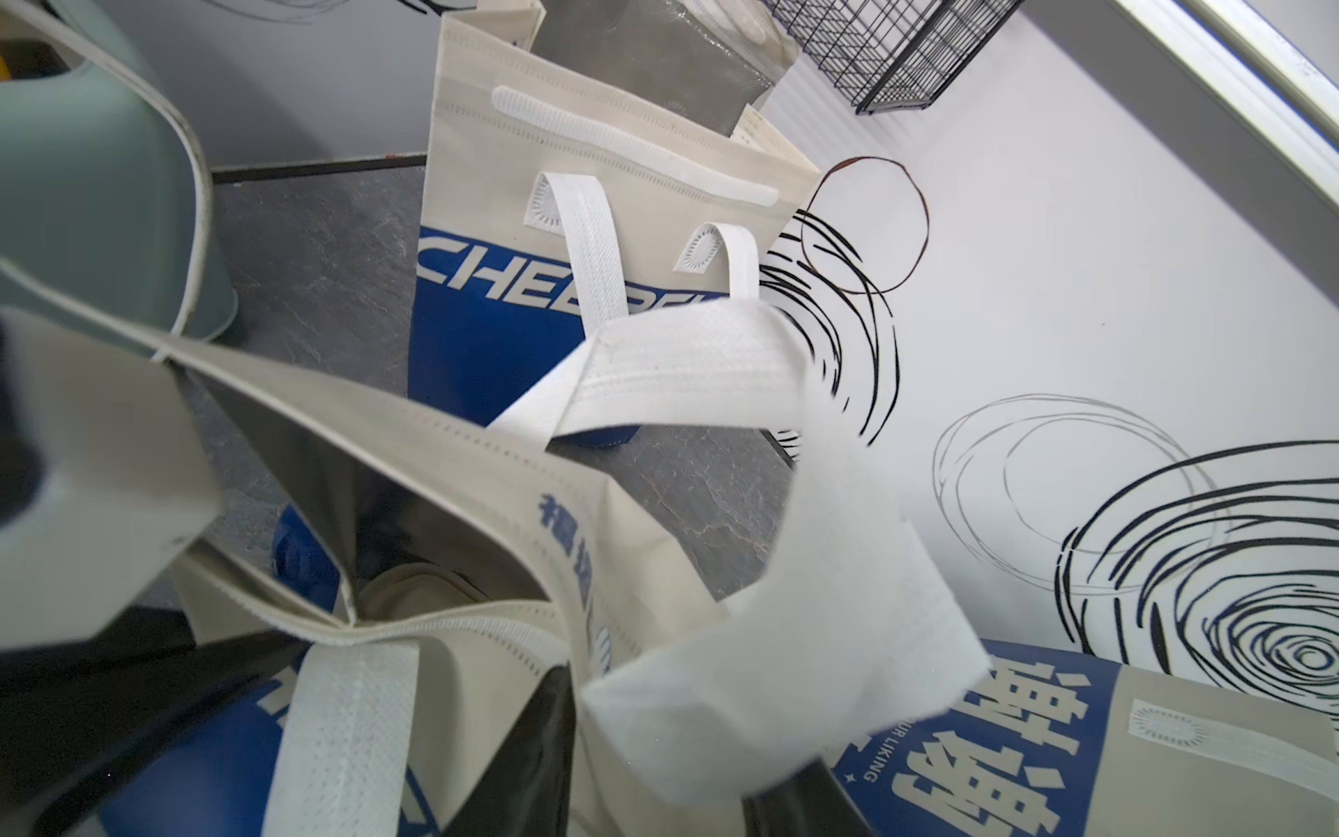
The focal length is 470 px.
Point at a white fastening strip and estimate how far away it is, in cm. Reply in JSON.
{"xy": [555, 120], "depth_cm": 19.4}
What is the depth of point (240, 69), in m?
0.40
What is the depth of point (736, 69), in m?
0.29
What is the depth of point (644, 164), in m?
0.22
